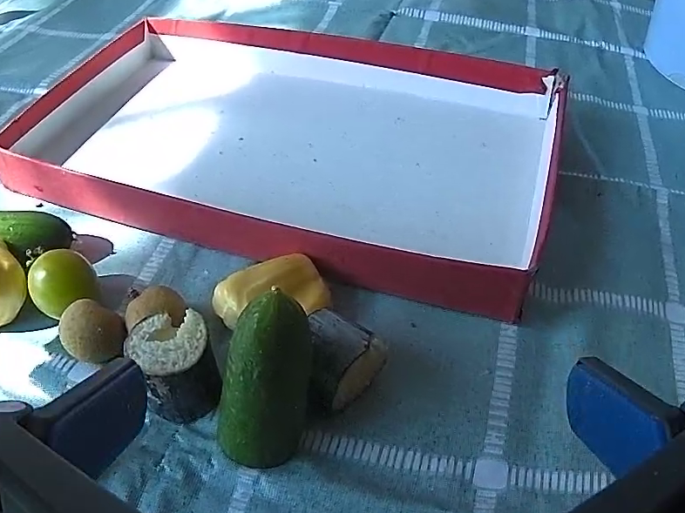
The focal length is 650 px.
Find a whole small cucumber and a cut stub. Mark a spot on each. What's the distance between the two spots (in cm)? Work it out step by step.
Whole small cucumber: pixel (31, 232), depth ≈ 30.2 cm
Cut stub: pixel (346, 354), depth ≈ 24.5 cm
Difference across the image ≈ 16.7 cm
Depth difference = 30.2 − 24.5 = 5.7 cm
Straight-line distance = √(difference across the image² + depth difference²) = √(16.7² + 5.7²) = 17.6 cm
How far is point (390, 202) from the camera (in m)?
0.361
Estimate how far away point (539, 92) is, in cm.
41.9
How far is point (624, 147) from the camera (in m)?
0.417
